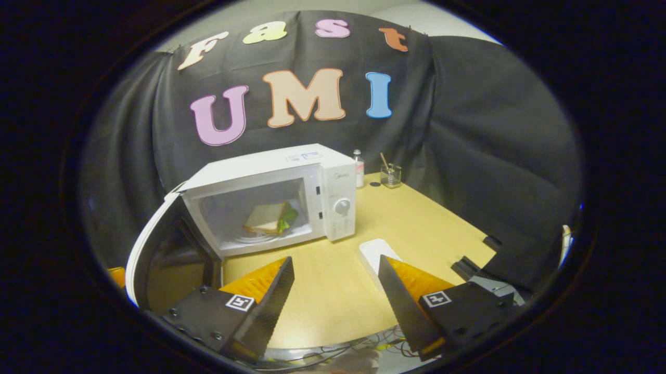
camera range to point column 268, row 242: 40.5 centimeters
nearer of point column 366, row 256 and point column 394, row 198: Point column 366, row 256
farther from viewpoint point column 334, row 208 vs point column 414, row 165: Point column 414, row 165
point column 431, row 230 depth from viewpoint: 46.2 centimeters
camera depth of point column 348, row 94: 65.4 centimeters
